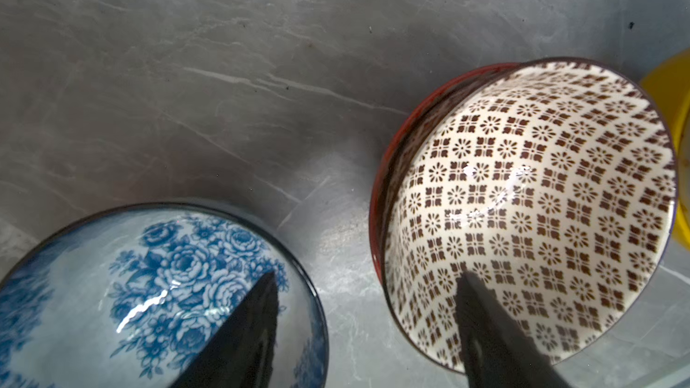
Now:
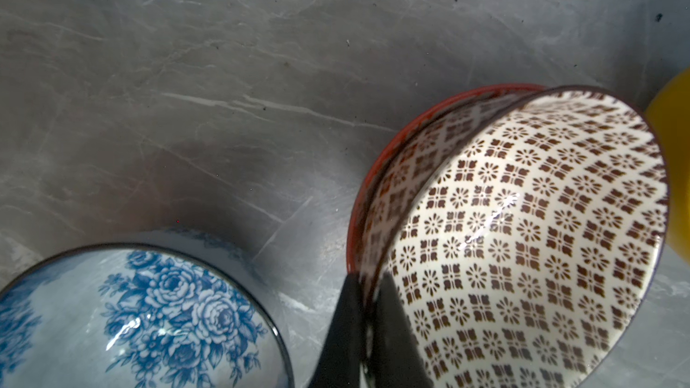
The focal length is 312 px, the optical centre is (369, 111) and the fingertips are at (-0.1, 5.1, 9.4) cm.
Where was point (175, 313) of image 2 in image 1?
[186, 295]
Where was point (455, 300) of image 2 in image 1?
[477, 264]
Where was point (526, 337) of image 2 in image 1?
[543, 298]
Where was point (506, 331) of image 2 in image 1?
[525, 293]
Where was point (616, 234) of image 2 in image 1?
[630, 201]
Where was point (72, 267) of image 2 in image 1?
[95, 235]
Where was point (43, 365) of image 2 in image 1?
[49, 346]
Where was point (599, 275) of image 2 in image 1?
[615, 242]
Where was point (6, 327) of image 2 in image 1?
[21, 297]
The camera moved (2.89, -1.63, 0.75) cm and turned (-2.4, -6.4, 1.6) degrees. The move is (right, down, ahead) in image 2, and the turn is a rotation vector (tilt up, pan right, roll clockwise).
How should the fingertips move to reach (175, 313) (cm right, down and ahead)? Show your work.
Match in image 1: (186, 295)
Lens distortion: small
Corrected for the turn = (186, 295) rotated by (2.4, 6.4, -1.6) degrees = (238, 273)
Parallax in x = 238 − 175 = 63 px
Pixels from centre = 238 − 369 = -131 px
Depth = (focal length × move right − pixels from centre × move ahead) ÷ parallax = (312 × 2.89 − (-131) × 0.75) ÷ 63 = (901.68 − (-98.25)) ÷ 63 = 999.93 ÷ 63 = 15.9 cm
Right of the camera ≈ -9.9 cm
Down from the camera ≈ 9.6 cm
From the fingertips = (right, down, depth) − fingertips = (-9.9, 9.6, 15.9) − (-0.1, 5.1, 9.4) = (-9.8, 4.5, 6.5) cm
Is that point where the fingertips would close? no
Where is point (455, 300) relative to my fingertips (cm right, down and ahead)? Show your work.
Match in image 1: (477, 264)
Lens distortion: small
Corrected for the turn = (477, 264) rotated by (2.4, 6.4, -1.6) degrees = (519, 251)
Parallax in x = 519 − 455 = 64 px
Pixels from centre = 519 − 369 = 150 px
Depth = (focal length × move right − pixels from centre × move ahead) ÷ parallax = (312 × 2.89 − 150 × 0.75) ÷ 64 = (901.68 − 112.5) ÷ 64 = 789.18 ÷ 64 = 12.3 cm
Right of the camera ≈ 3.4 cm
Down from the camera ≈ 7.0 cm
From the fingertips = (right, down, depth) − fingertips = (3.4, 7.0, 12.3) − (-0.1, 5.1, 9.4) = (3.5, 1.9, 2.9) cm
Is that point where the fingertips would close? no
